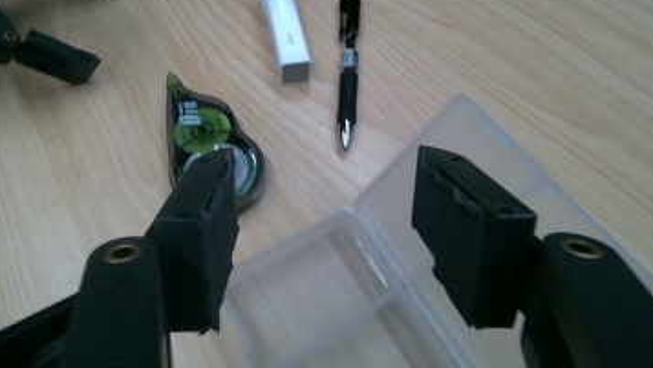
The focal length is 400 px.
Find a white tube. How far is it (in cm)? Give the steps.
Pixel: (286, 19)
Edge pixels: (270, 28), (300, 21)
Apparent span = sqrt((300 - 270)^2 + (28 - 21)^2) = 31 px
Actual span: about 2.0 cm
Depth = focal length * actual span / apparent span = 400 * 2.0 / 31 = 25.8 cm
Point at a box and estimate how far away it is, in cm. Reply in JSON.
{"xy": [381, 293], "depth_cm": 18.5}
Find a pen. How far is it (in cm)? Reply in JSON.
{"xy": [348, 66], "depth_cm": 24.9}
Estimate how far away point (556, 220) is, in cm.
20.2
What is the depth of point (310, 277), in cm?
18.8
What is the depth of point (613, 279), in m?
0.060
